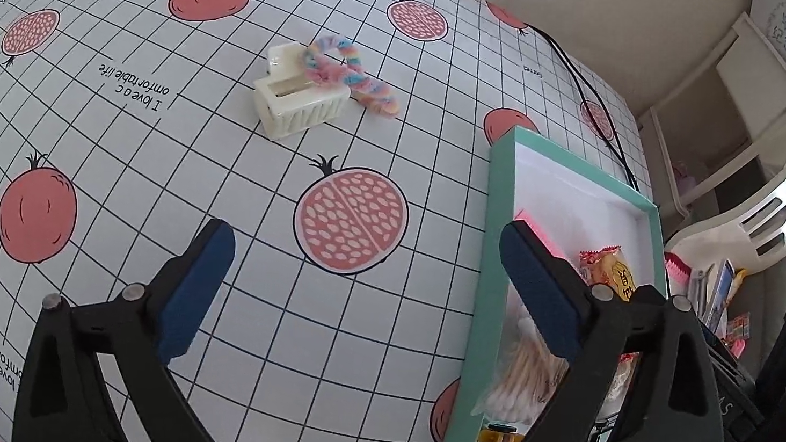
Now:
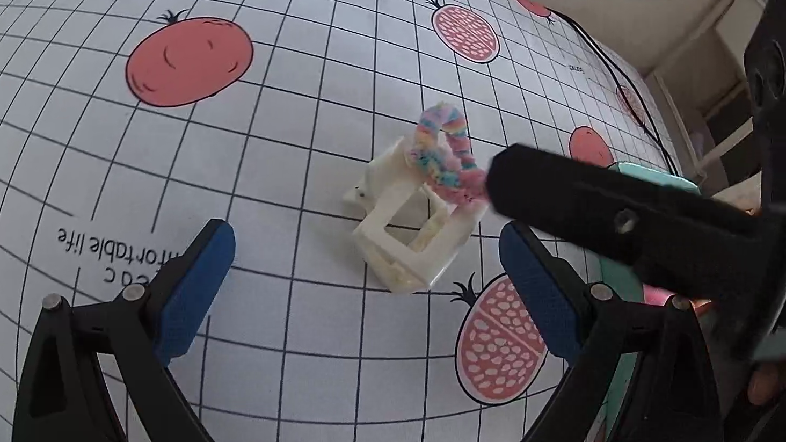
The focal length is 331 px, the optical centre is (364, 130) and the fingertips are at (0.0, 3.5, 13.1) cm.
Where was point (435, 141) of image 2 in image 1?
[317, 48]
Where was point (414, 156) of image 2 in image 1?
[302, 54]
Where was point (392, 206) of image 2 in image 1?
[278, 77]
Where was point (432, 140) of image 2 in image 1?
[317, 49]
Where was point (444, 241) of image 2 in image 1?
[296, 96]
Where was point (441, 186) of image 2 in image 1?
[307, 68]
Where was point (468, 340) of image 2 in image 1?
[313, 198]
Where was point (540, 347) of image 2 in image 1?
[383, 243]
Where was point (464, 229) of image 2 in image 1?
[314, 95]
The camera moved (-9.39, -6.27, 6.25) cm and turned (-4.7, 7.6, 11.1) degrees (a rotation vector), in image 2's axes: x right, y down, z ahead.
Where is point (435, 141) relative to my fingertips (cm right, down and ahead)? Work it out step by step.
In image 1: (317, 48)
Lens distortion: small
Corrected for the turn = (317, 48) rotated by (4.7, -7.6, -11.1) degrees = (251, 31)
Shift in x = 251 - 435 = -184 px
Pixels from centre = 251 - 364 = -113 px
Depth = (focal length * move right - pixels from centre * move ahead) / shift = (331 * (-9.39) - (-113) * 6.25) / (-184) = (-3108.09 - (-706.25)) / (-184) = -2401.84 / (-184) = 13.1 cm
Right of the camera = (x - centre x) * depth / focal length = (435 - 364) * 13.1 / 331 = 2.8 cm
Down from the camera = (y - centre y) * depth / focal length = (141 - 130) * 13.1 / 331 = 0.4 cm
From the fingertips = (right, down, depth) - fingertips = (2.8, 0.4, 13.1) - (0.0, 3.5, 13.1) = (2.8, -3.1, 0.0) cm
If I closed now, would that point be between the fingertips? no
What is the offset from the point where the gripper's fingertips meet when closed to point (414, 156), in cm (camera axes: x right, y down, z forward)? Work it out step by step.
In image 1: (302, 54)
Lens distortion: small
Corrected for the turn = (302, 54) rotated by (4.7, -7.6, -11.1) degrees = (236, 40)
Shift in x = 236 - 414 = -178 px
Pixels from centre = 236 - 364 = -128 px
Depth = (focal length * move right - pixels from centre * move ahead) / shift = (331 * (-9.39) - (-128) * 6.25) / (-178) = (-3108.09 - (-800)) / (-178) = -2308.09 / (-178) = 13.0 cm
Right of the camera = (x - centre x) * depth / focal length = (414 - 364) * 13.0 / 331 = 2.0 cm
Down from the camera = (y - centre y) * depth / focal length = (156 - 130) * 13.0 / 331 = 1.0 cm
From the fingertips = (right, down, depth) - fingertips = (2.0, 1.0, 13.0) - (0.0, 3.5, 13.1) = (2.0, -2.5, -0.1) cm
If I closed now, would that point be between the fingertips? no
